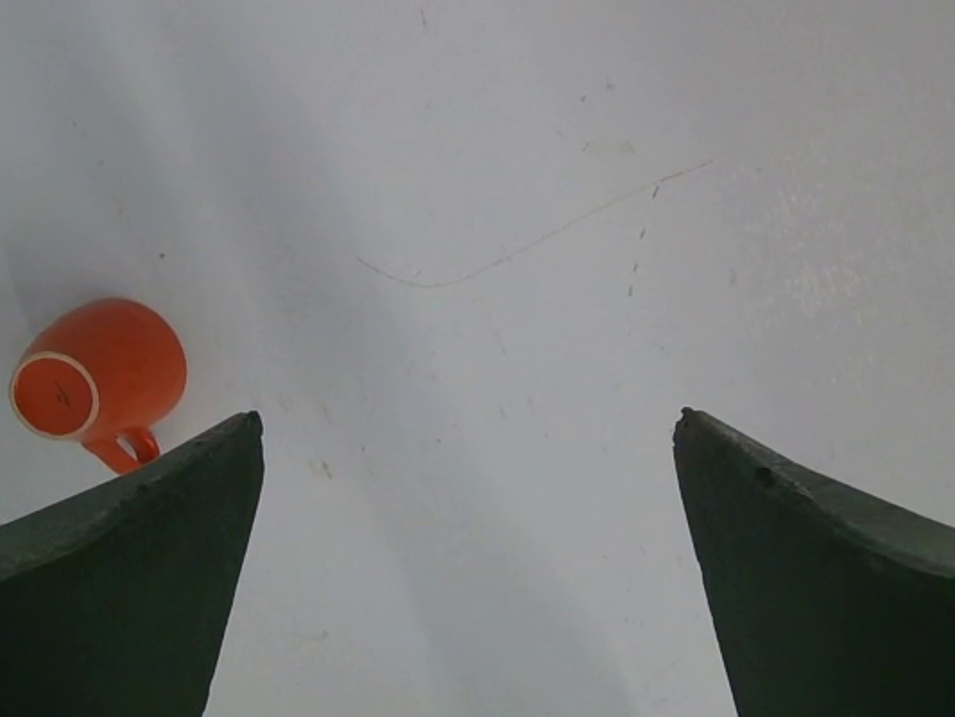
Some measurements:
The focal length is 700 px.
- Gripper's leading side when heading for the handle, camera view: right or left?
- Left.
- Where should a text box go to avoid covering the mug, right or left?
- Right.
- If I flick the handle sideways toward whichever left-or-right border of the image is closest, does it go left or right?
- Left.
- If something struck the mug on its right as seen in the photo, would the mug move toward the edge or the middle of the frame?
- The edge.
